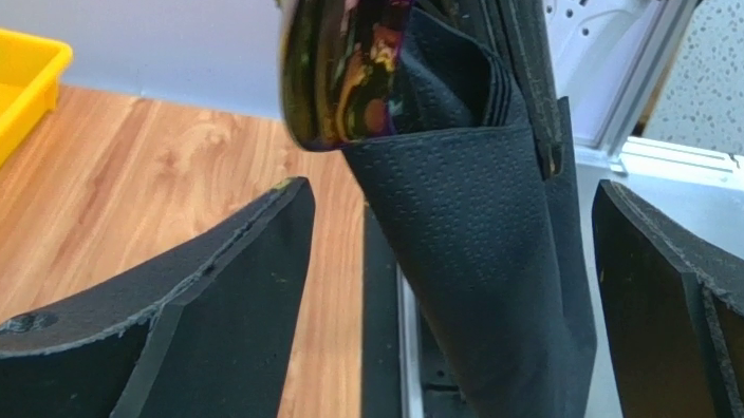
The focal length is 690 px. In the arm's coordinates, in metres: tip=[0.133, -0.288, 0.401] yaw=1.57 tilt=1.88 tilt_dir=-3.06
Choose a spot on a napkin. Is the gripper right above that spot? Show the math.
Napkin: pixel (491, 249)
Going straight down, the gripper lands at: (451, 200)
Offset right in the image ≈ 0.008 m
Offset up in the image ≈ -0.016 m
Image right, in the arm's axes = (cos(yaw), sin(yaw)) = (cos(1.57), sin(1.57)) = (0.001, 1.000)
Image up, in the arm's axes = (-sin(yaw), cos(yaw)) = (-1.000, 0.001)
Move = offset right × image right + offset up × image up = 0.008 × (0.001, 1.000) + (-0.016) × (-1.000, 0.001) = (0.016, 0.008) m
New position = tip + move = (0.133, -0.288) + (0.016, 0.008) = (0.149, -0.280) m
Length of the move = √(0.016² + 0.008²) = 0.018 m
Lined up (within 0.02 m)? 0.018 < 0.02, so yes
